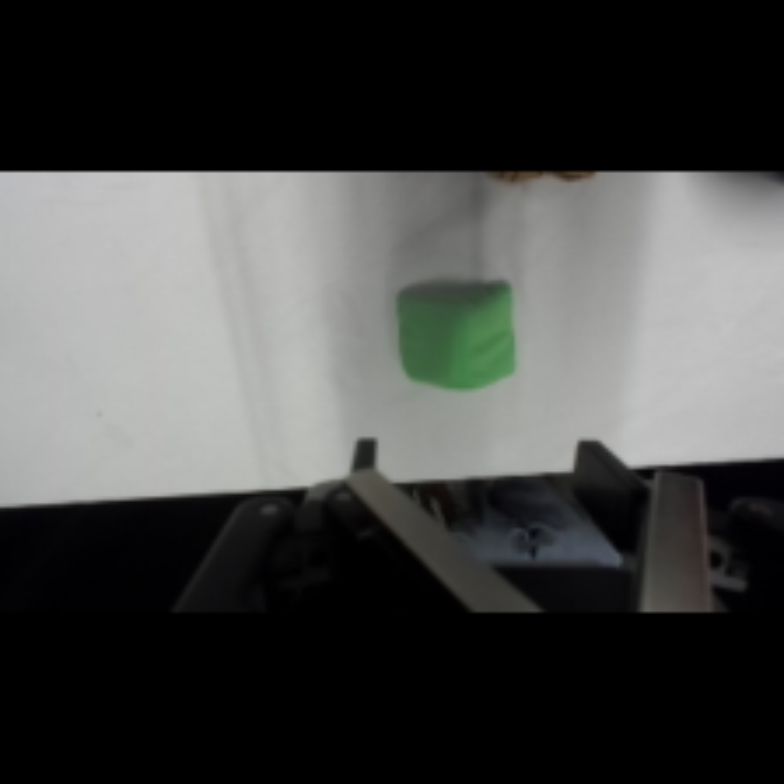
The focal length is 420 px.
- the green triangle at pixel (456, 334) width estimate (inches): 4
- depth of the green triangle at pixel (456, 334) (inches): 13
